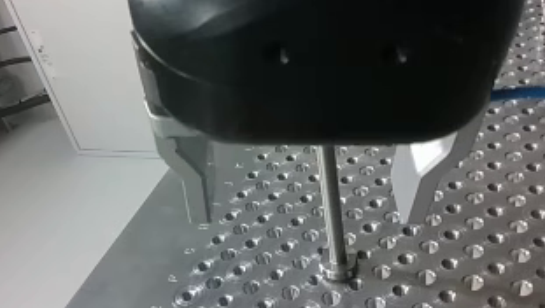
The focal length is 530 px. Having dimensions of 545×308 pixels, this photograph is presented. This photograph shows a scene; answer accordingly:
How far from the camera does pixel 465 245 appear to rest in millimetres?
260

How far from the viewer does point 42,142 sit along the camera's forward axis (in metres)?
1.926

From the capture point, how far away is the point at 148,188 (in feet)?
5.213

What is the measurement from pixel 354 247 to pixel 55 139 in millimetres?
1855

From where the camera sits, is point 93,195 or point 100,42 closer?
point 100,42

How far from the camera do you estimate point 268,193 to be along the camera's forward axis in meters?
0.320

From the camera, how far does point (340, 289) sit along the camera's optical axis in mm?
250

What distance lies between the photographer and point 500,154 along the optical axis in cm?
31.5

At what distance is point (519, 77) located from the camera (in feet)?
1.257

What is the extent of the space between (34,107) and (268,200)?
2.047 meters

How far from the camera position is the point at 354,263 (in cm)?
25.9

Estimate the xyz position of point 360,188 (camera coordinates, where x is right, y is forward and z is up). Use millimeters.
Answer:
(51, 311, -20)

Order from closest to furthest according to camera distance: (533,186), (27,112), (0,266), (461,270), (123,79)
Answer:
(461,270) < (533,186) < (0,266) < (123,79) < (27,112)

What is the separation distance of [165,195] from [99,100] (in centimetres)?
138.8

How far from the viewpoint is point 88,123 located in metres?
1.699

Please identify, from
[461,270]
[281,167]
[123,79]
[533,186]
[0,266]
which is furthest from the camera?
[123,79]

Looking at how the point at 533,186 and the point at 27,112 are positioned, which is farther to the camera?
the point at 27,112

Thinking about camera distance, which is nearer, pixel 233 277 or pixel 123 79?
pixel 233 277

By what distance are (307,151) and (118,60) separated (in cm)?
128.3

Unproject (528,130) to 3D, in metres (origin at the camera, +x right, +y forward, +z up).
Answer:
(0.159, 0.336, 0.015)

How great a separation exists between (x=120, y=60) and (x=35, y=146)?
24.45 inches

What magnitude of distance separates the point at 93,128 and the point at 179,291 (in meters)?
1.545

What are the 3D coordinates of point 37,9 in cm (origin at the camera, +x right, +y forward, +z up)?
(-64.1, 147.0, 39.4)
